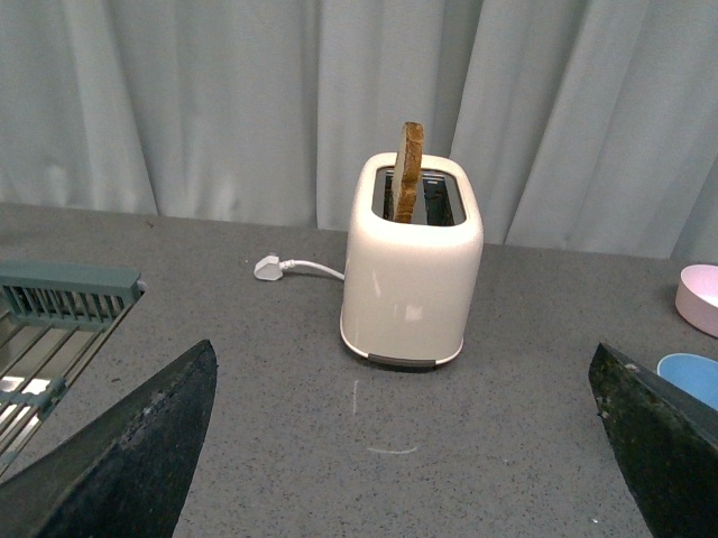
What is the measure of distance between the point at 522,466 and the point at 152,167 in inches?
26.46

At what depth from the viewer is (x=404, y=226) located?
39.7 cm

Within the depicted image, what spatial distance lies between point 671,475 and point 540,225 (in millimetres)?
664

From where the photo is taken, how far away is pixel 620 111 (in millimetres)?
595

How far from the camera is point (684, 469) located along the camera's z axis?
0.073 metres

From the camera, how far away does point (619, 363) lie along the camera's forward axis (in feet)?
0.294

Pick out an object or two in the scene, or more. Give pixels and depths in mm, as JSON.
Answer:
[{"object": "pink bowl", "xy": [701, 296], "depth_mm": 552}, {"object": "blue cups", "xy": [695, 376], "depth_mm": 399}, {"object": "dish rack", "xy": [56, 325], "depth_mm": 600}]

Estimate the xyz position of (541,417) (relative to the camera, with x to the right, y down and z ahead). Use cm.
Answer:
(18.0, 14.0, 43.9)

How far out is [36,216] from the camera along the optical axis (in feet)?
2.393

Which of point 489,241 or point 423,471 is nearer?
point 423,471

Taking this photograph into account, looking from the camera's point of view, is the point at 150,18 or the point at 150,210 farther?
the point at 150,210

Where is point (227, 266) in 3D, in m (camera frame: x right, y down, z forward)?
(-0.185, -0.013, 0.631)

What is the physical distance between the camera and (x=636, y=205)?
665mm

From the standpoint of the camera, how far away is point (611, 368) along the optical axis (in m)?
0.092

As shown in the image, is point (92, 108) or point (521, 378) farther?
point (92, 108)

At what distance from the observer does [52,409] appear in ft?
1.462

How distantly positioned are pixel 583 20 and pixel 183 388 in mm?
626

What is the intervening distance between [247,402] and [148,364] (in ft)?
0.400
